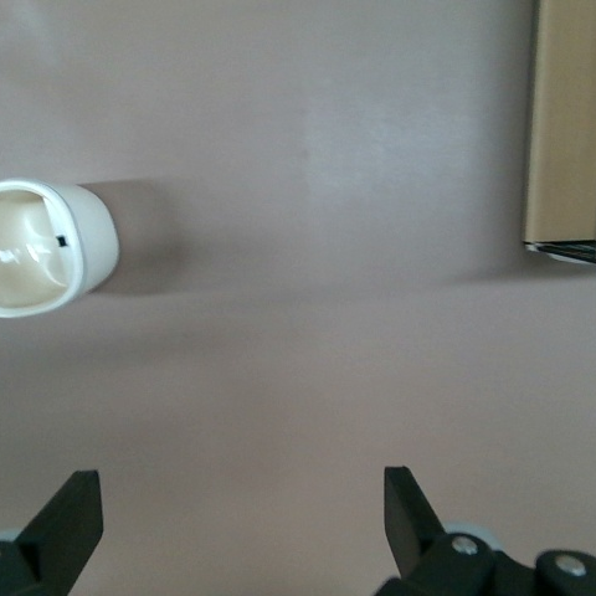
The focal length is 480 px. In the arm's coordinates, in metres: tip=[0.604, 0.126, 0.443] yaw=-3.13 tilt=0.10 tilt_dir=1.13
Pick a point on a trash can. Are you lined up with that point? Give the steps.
Trash can: at (30, 248)
Spot straight below the gripper: (286, 264)
Offset right in the picture: about -0.261 m
Offset up in the picture: about 0.036 m
Picture right, in the arm's axes = (cos(yaw), sin(yaw)) = (cos(-3.13), sin(-3.13)) = (-1.000, -0.012)
Picture up, in the arm's axes = (-sin(yaw), cos(yaw)) = (0.012, -1.000)
Move = offset right * picture right + offset up * picture up = -0.261 * (-1.000, -0.012) + 0.036 * (0.012, -1.000) = (0.261, -0.033) m
New position = tip + move = (0.604, 0.126) + (0.261, -0.033) = (0.865, 0.093) m
Length of the move = sqrt(0.261^2 + (-0.033)^2) = 0.263 m
Lined up (within 0.02 m)? 0.263 >= 0.02, so no
